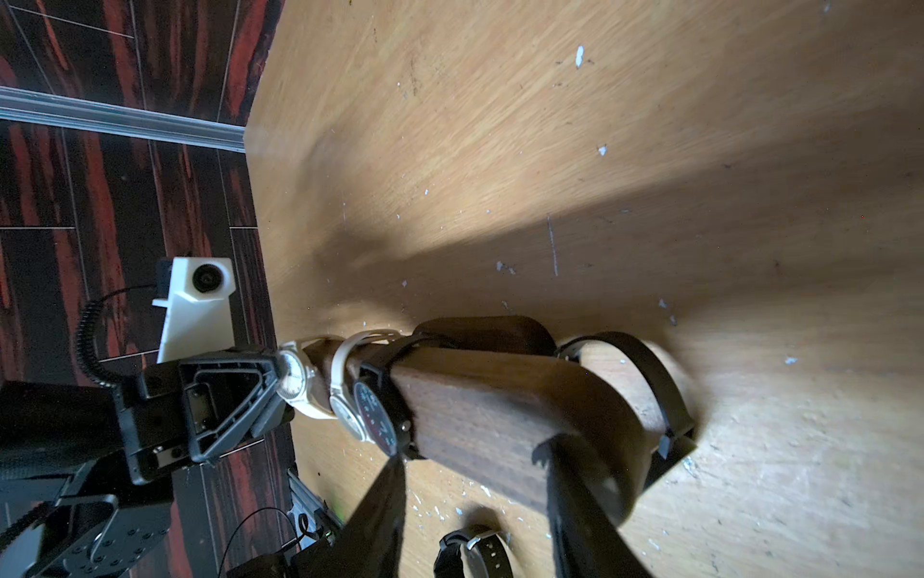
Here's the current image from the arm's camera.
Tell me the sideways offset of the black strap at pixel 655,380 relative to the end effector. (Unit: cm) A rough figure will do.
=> My estimate is 7 cm to the right.
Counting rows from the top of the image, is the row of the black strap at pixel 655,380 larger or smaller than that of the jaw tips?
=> The row number is smaller for the black strap at pixel 655,380.
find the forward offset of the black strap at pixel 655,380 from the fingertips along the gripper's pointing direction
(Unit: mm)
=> 38 mm.
